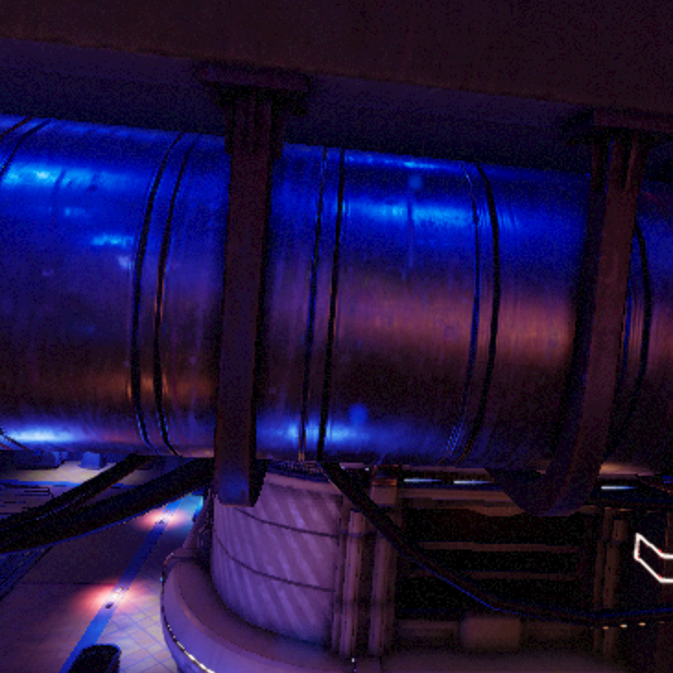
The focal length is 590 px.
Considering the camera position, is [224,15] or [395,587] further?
[395,587]

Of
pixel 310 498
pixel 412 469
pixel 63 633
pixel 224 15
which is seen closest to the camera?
pixel 224 15

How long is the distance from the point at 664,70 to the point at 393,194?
122 cm

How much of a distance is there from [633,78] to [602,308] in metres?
0.93

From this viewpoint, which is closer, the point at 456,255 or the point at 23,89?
the point at 456,255

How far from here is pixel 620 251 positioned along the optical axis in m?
2.35

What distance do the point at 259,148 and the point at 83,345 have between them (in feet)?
3.59

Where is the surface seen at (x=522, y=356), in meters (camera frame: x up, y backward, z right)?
(-0.08, -2.58, 0.84)

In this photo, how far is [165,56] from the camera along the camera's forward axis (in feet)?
6.87

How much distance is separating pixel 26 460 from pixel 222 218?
1351 inches

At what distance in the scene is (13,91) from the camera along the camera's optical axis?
3.11 meters

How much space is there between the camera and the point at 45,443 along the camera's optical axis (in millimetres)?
3003

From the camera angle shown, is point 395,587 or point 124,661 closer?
point 395,587

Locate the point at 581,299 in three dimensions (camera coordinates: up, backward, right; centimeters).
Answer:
(17, -249, 108)

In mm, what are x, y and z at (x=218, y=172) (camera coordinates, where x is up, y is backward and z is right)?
(756, -2680, -526)

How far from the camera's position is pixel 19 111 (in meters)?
3.58

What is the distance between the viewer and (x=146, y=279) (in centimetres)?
250

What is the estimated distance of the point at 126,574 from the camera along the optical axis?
2296 cm

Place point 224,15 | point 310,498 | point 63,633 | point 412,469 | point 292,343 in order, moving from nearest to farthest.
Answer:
1. point 224,15
2. point 292,343
3. point 412,469
4. point 310,498
5. point 63,633

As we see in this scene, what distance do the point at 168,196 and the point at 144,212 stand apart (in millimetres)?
123

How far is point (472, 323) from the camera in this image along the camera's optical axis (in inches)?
101

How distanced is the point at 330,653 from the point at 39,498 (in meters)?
22.5

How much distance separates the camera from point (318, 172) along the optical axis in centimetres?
273
